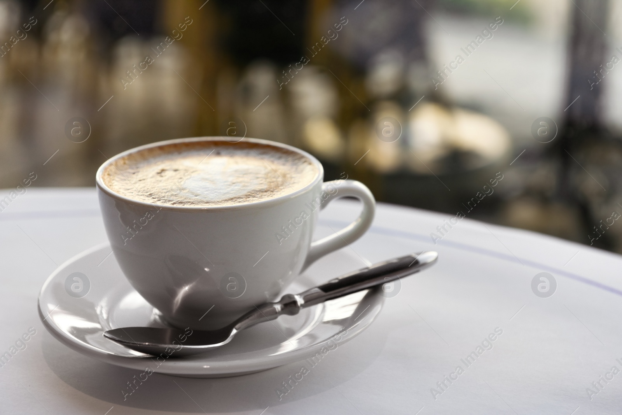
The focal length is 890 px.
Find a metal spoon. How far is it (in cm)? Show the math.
Location: (268, 311)
Opposite edges: (109, 338), (437, 256)
Apparent span = √((437 - 109)² + (338 - 256)²) = 338 px
Real span ≈ 14.0 cm
Distance = focal length · real span / apparent span = 890 · 14.0 / 338 = 36.9 cm
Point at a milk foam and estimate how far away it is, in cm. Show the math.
Location: (210, 175)
Opposite edges: (102, 176), (318, 171)
Apparent span = √((318 - 102)² + (176 - 171)²) = 216 px
Real span ≈ 9.9 cm
Distance = focal length · real span / apparent span = 890 · 9.9 / 216 = 40.8 cm
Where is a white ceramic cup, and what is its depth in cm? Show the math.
Location: (222, 245)
Opposite edges: (118, 260), (370, 223)
Apparent span = √((370 - 118)² + (260 - 223)²) = 255 px
Real span ≈ 10.5 cm
Distance = focal length · real span / apparent span = 890 · 10.5 / 255 = 36.6 cm
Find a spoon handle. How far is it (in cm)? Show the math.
Location: (340, 288)
Opposite edges: (234, 323), (437, 255)
Apparent span = √((437 - 234)² + (323 - 255)²) = 214 px
Real span ≈ 9.2 cm
Distance = focal length · real span / apparent span = 890 · 9.2 / 214 = 38.3 cm
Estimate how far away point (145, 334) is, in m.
0.348
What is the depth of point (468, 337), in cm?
36.7
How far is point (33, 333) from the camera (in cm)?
37.1
